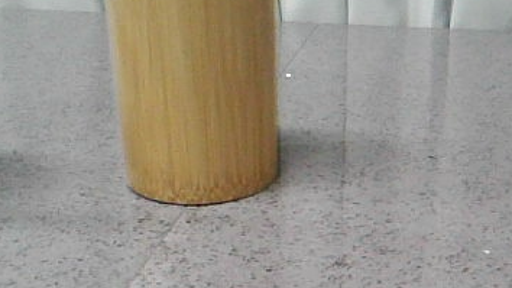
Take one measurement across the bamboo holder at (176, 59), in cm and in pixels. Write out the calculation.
Real size ≈ 7.7 cm
Opposite edges: (114, 63), (276, 54)
Size in pixels = sqrt((276 - 114)^2 + (63 - 54)^2) = 162 px
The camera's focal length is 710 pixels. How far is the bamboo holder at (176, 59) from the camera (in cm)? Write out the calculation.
Depth = focal length * real size / size in pixels = 710 * 7.7 / 162 = 33.7 cm
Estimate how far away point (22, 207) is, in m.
0.356
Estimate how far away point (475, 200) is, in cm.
37.3
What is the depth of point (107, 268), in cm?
30.5
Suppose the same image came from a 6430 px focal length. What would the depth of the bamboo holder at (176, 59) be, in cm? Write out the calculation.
Depth = focal length * real size / size in pixels = 6430 * 7.7 / 162 = 305.6 cm
